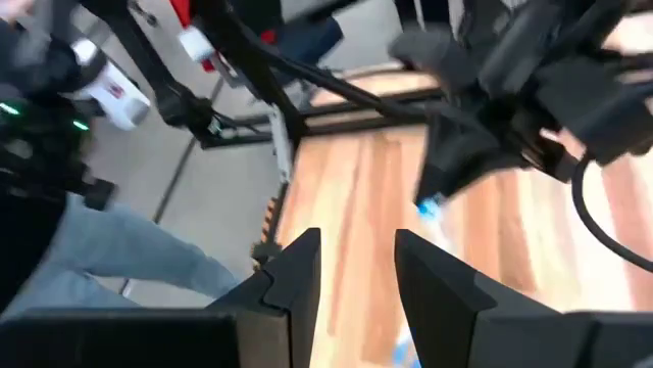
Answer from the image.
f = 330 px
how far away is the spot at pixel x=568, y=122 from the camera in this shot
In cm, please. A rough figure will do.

About 19 cm

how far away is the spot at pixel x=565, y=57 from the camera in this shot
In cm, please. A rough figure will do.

About 20 cm

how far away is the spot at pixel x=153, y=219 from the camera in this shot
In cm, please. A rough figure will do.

About 205 cm

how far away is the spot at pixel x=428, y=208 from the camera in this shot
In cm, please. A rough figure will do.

About 26 cm

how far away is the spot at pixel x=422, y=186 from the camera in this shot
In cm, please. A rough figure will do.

About 26 cm

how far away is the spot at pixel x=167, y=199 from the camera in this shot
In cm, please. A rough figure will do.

About 210 cm

